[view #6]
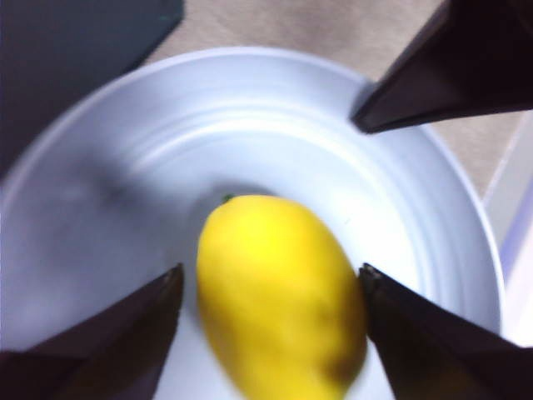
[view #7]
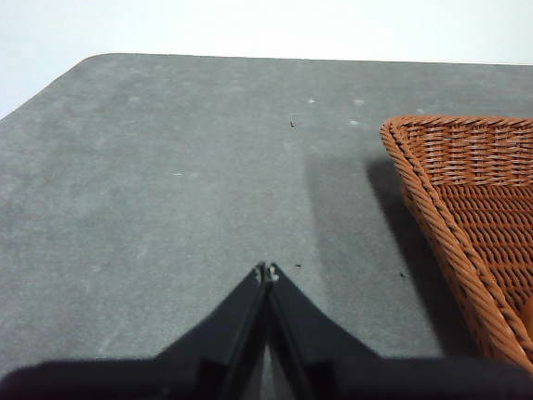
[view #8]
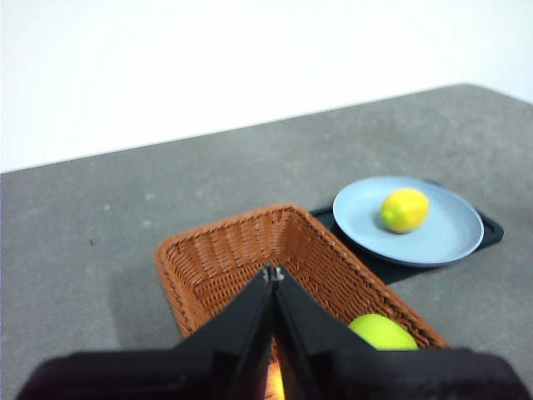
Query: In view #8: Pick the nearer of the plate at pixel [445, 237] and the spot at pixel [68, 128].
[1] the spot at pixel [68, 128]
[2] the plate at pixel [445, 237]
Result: 2
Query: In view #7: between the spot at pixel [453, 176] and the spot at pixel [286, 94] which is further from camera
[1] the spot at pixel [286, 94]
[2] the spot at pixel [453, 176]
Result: 1
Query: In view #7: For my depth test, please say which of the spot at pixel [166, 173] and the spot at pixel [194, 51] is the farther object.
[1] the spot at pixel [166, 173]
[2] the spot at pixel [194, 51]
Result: 2
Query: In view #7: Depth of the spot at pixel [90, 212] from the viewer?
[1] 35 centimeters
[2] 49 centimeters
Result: 1
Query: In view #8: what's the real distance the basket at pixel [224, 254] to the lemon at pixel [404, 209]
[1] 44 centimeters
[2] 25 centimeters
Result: 2
